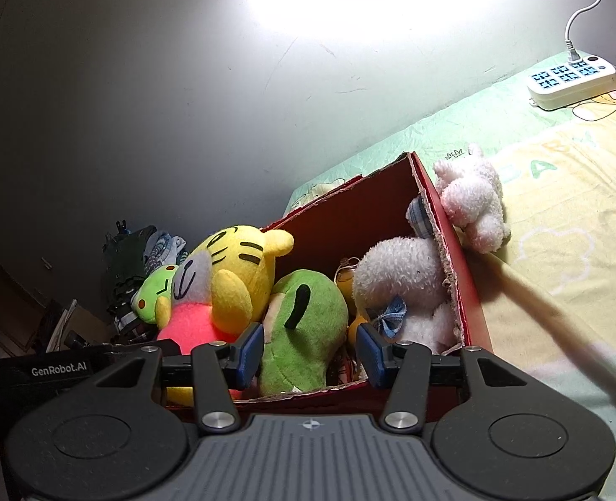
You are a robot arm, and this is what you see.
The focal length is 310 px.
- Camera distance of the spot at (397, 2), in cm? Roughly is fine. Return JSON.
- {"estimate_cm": 44}
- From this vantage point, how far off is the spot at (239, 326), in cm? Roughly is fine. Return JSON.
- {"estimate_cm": 22}
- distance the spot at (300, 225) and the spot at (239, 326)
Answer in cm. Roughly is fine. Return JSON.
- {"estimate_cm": 13}
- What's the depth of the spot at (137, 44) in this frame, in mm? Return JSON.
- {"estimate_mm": 544}
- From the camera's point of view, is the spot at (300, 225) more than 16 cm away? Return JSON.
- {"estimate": true}
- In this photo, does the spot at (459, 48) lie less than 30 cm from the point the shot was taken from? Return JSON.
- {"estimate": false}
